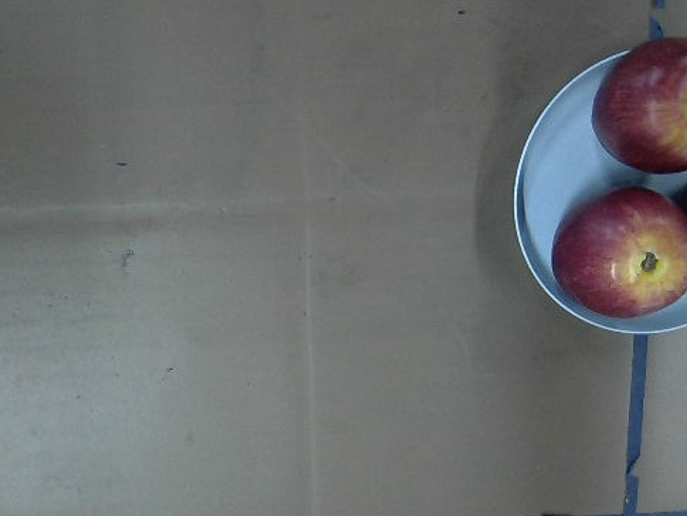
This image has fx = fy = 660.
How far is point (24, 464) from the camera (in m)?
0.463
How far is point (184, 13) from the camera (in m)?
0.415
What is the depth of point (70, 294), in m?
0.444
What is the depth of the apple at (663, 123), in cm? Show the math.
True size ~ 7.5 cm
Opposite edges: (663, 38), (663, 172)
Size in the image = 172 - 38 = 134 px
Distance from the camera = focal length * true size / size in the image = 660 * 7.5 / 134 = 36.9 cm
